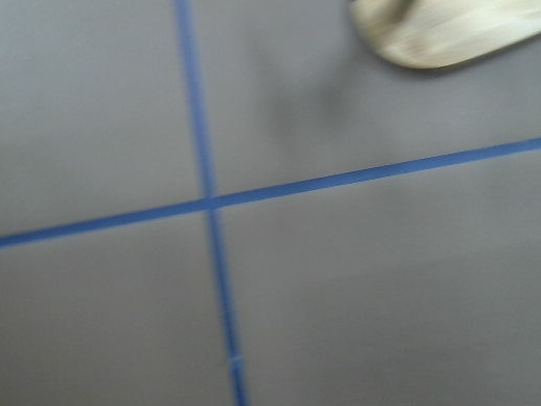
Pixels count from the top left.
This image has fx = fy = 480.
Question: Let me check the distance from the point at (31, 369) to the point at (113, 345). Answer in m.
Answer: roughly 0.072 meters

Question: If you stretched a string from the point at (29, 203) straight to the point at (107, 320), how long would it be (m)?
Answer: I'd say 0.121 meters.

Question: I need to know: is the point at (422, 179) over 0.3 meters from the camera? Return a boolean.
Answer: True

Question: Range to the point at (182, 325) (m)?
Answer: Close to 0.398 meters.

